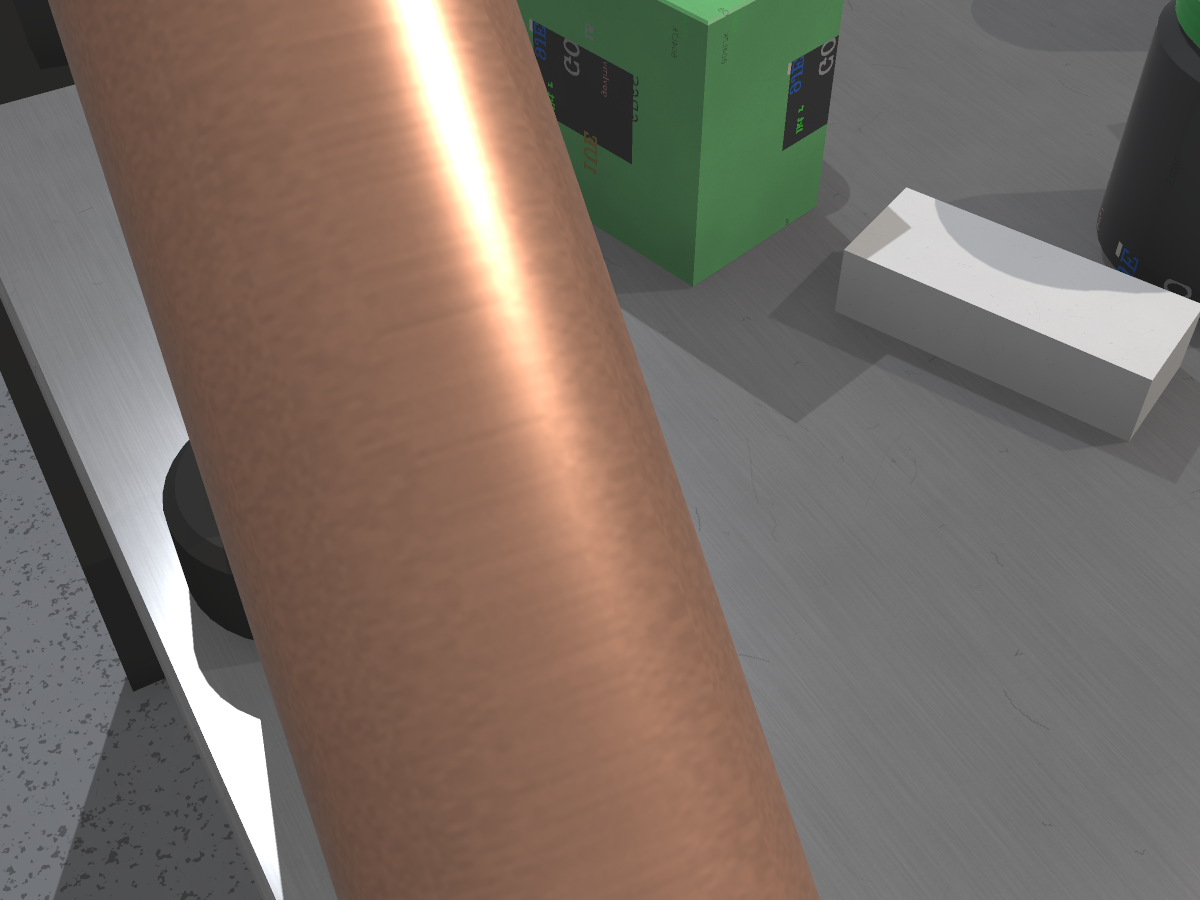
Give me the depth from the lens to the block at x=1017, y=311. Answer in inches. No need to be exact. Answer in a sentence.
As far as I can tell, the block at x=1017, y=311 is 17 inches from the camera.
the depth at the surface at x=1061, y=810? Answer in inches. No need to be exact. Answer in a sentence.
Seen from the camera, the surface at x=1061, y=810 lies at a depth of 14 inches.
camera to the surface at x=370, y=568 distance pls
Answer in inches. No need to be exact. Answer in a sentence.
Along the camera's viewing axis, the surface at x=370, y=568 is 4 inches out.
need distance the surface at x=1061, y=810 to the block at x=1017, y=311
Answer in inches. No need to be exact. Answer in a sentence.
The segment joining the surface at x=1061, y=810 and the block at x=1017, y=311 has a length of 6 inches.
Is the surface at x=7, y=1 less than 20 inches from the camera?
No.
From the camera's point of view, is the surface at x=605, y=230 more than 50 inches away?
No.
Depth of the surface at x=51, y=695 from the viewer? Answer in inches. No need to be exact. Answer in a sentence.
In camera coordinates, the surface at x=51, y=695 has a depth of 50 inches.
